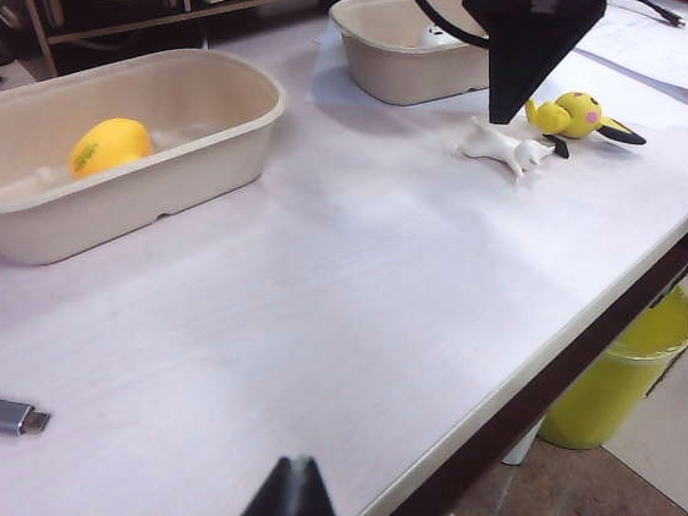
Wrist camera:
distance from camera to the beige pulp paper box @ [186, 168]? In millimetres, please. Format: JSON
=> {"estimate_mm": 287}
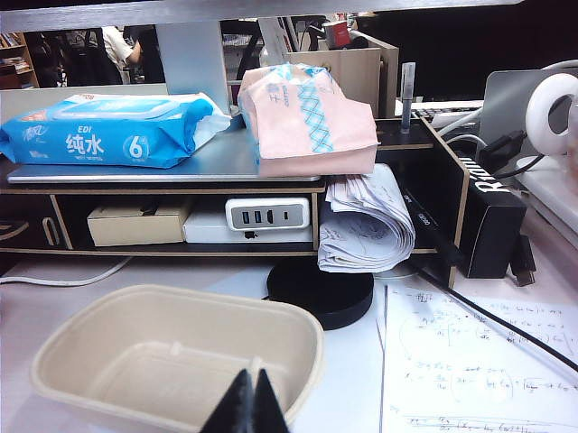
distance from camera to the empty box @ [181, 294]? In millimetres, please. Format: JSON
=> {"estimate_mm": 328}
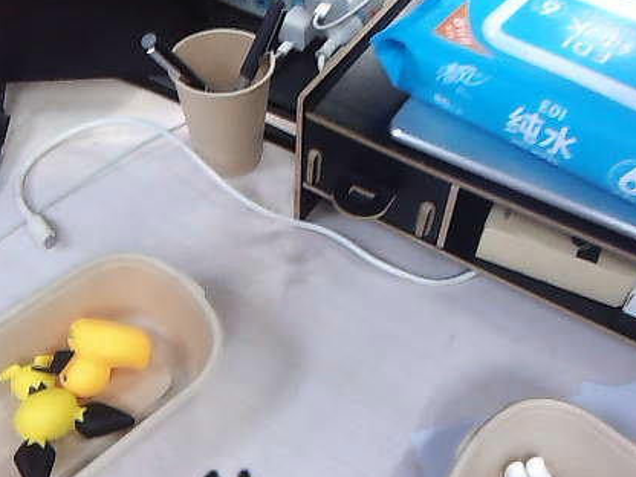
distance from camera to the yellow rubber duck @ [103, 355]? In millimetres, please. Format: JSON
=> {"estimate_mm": 402}
